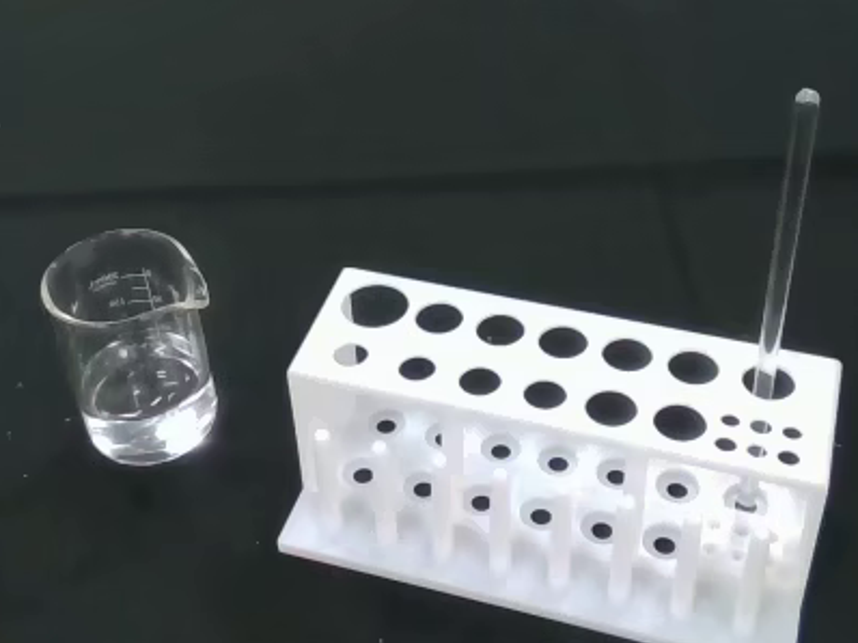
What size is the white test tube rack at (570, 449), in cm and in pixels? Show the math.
True span: about 22.7 cm
Edge pixels: (294, 419), (819, 520)
Span in the image = sqrt((819 - 294)^2 + (520 - 419)^2) = 535 px
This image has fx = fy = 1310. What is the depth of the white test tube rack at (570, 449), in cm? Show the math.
Distance = focal length * true span / span in the image = 1310 * 22.7 / 535 = 55.6 cm
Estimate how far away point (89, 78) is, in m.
0.901
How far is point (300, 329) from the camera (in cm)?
71.0
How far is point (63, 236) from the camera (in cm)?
77.5
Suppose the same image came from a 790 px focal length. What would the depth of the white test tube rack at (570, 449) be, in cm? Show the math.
Distance = focal length * true span / span in the image = 790 * 22.7 / 535 = 33.5 cm
